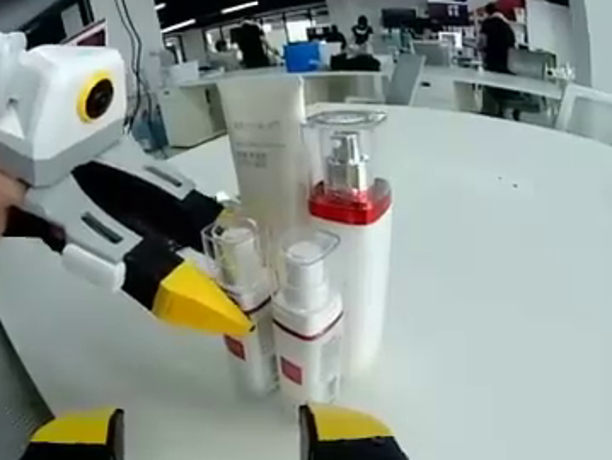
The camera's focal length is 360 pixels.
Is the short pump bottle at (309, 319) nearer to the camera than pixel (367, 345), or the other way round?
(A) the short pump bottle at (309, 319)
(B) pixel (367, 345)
(A) the short pump bottle at (309, 319)
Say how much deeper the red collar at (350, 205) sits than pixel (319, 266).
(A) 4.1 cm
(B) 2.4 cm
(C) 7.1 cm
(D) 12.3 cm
(B) 2.4 cm
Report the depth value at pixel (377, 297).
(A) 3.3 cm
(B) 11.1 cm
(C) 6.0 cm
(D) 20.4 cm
(D) 20.4 cm
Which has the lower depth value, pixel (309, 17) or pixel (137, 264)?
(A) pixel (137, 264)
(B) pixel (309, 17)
(A) pixel (137, 264)
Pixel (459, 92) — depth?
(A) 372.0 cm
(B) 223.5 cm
(B) 223.5 cm
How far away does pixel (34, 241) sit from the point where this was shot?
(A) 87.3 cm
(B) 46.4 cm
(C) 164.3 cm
(B) 46.4 cm
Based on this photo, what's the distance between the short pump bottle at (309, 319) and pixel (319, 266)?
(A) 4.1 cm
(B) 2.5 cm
(B) 2.5 cm
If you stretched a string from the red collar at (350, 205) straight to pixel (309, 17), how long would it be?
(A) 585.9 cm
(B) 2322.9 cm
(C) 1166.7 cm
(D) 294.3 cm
(A) 585.9 cm
